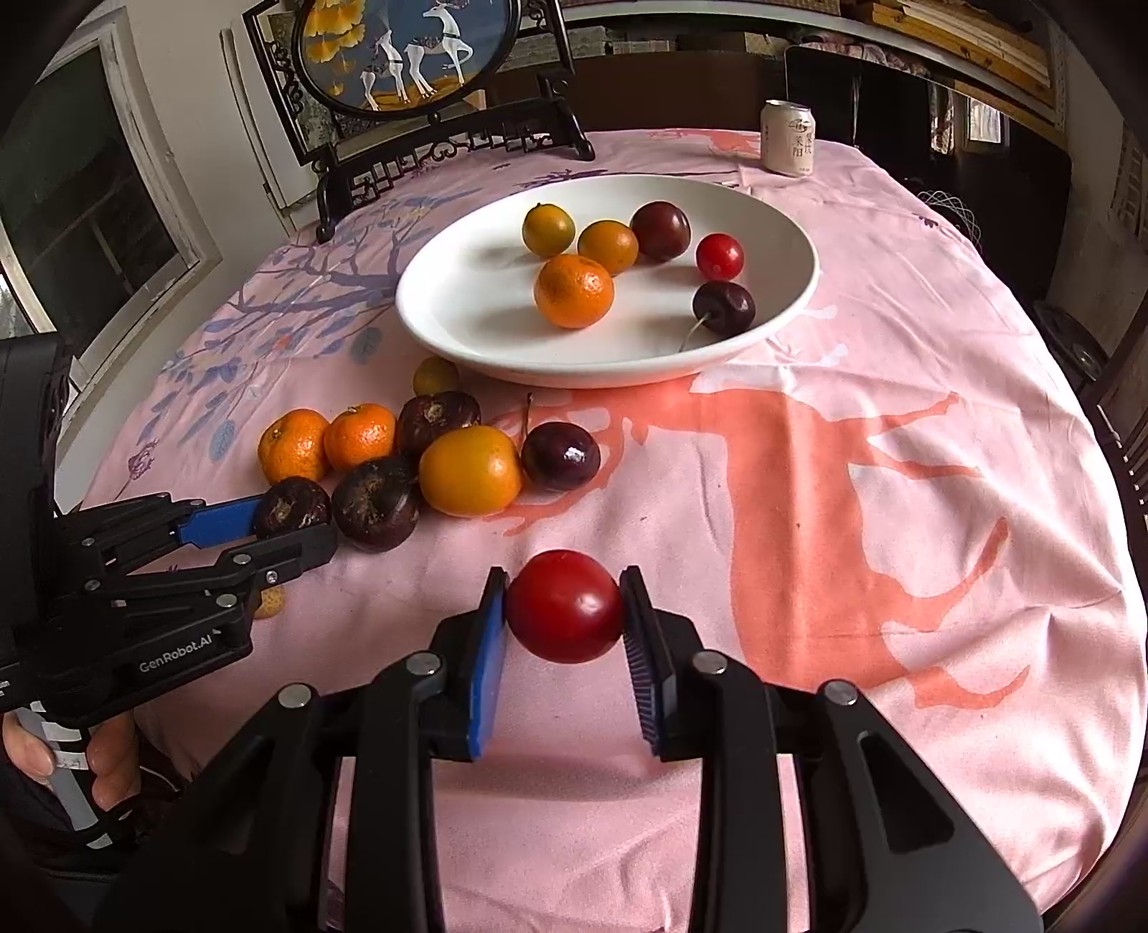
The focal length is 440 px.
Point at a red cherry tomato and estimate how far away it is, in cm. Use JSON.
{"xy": [565, 607], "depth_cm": 10.3}
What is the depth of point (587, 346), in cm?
21.8
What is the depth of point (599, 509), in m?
0.169
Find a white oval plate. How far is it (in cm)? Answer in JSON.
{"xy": [460, 316], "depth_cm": 24.9}
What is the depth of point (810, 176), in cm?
36.9
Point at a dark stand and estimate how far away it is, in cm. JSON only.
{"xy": [512, 122], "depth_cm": 47.0}
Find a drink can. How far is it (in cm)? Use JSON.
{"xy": [788, 138], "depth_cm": 33.7}
